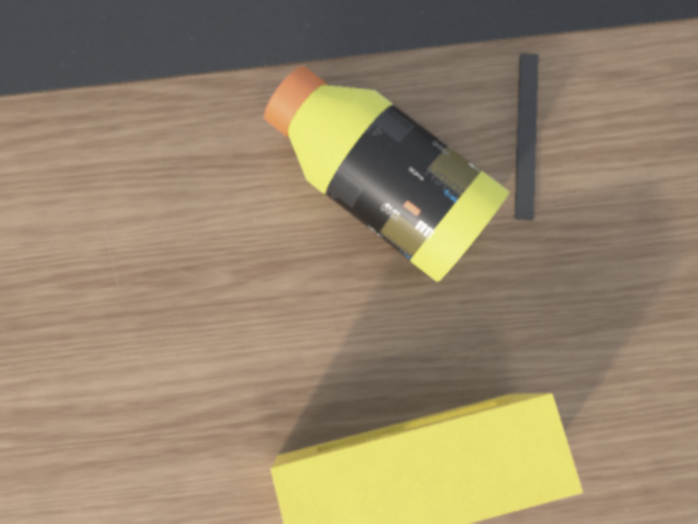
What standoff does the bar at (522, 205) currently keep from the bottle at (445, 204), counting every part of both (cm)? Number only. 1.5
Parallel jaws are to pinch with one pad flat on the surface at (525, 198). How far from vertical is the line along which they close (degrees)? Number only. 0
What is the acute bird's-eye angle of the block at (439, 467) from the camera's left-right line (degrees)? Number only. 15
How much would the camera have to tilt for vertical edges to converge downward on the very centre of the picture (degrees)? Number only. 11
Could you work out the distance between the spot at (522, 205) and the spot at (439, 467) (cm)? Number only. 14.0
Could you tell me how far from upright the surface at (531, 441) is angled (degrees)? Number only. 90
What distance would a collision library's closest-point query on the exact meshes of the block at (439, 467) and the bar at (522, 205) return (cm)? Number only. 8.3
